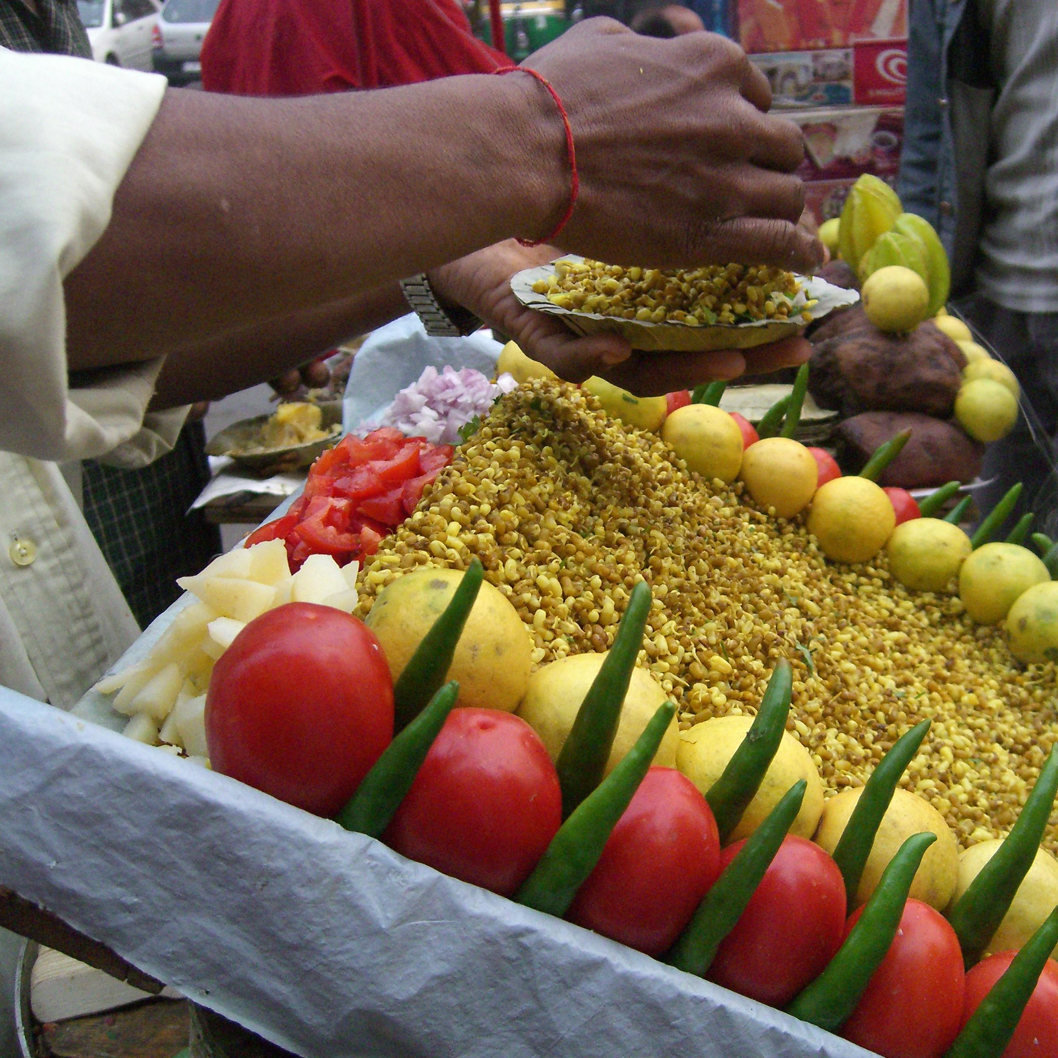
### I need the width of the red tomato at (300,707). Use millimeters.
Approximately 56 mm

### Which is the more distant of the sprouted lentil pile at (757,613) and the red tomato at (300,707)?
The sprouted lentil pile

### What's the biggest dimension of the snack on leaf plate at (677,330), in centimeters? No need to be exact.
Approximately 14 cm

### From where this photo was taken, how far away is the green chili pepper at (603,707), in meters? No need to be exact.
Approximately 0.38 m

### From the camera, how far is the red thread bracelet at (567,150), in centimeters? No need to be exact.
Approximately 40 cm

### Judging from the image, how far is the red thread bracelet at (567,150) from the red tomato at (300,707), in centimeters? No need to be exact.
Approximately 19 cm

